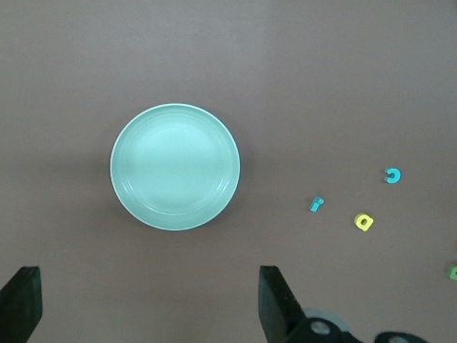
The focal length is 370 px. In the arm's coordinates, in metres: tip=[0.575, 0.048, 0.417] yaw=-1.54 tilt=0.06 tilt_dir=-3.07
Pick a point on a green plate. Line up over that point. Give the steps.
Green plate: pixel (174, 159)
Where the gripper would land: (167, 134)
Offset right in the picture ≈ 0.012 m
Offset up in the picture ≈ -0.041 m
Picture right, in the arm's axes = (cos(yaw), sin(yaw)) = (cos(-1.54), sin(-1.54)) = (0.031, -1.000)
Picture up, in the arm's axes = (-sin(yaw), cos(yaw)) = (1.000, 0.031)
Move = offset right × picture right + offset up × picture up = 0.012 × (0.031, -1.000) + (-0.041) × (1.000, 0.031) = (-0.041, -0.013) m
Goal = tip + move = (0.575, 0.048) + (-0.041, -0.013) = (0.534, 0.035) m
Distance to move = √((-0.041)² + (-0.013)²) = 0.043 m
Lined up before the move (within 0.02 m)? 0.043 ≥ 0.02, so no
